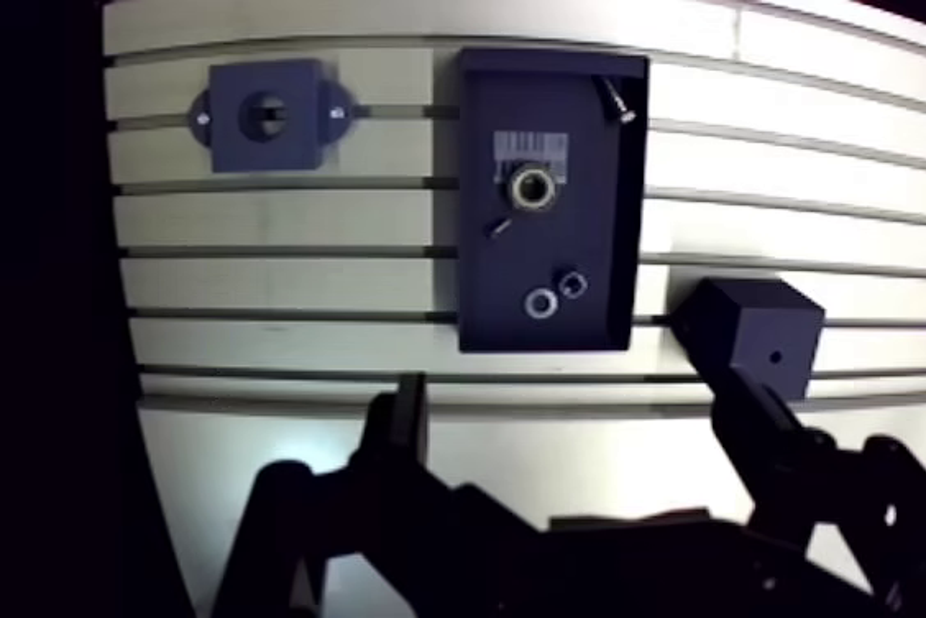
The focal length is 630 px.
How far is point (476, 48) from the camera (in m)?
0.374
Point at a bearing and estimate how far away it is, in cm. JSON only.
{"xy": [531, 186], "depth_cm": 42.8}
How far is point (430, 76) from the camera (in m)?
0.408
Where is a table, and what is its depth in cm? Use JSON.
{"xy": [854, 179], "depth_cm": 43.7}
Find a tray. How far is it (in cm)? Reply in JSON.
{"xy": [485, 313], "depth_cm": 46.3}
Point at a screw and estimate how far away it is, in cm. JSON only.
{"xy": [623, 109], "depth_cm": 39.9}
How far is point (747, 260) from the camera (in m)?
0.465
